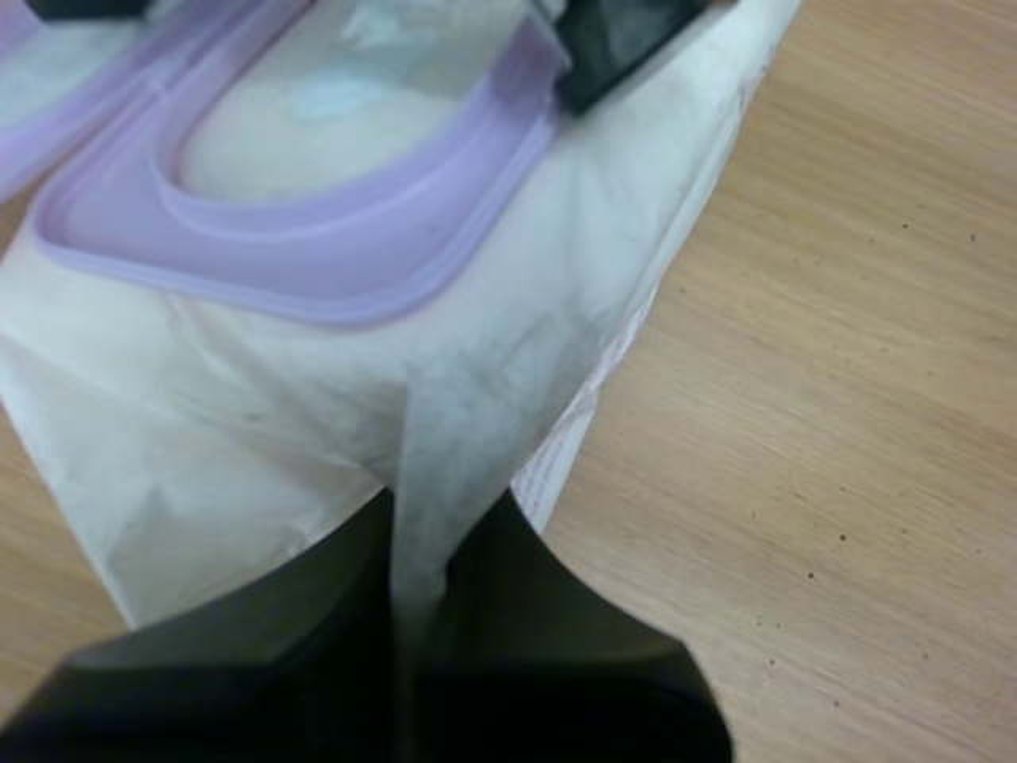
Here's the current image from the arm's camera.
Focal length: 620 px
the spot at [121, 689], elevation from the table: 3 in.
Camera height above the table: 6 in.
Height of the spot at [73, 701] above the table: 3 in.
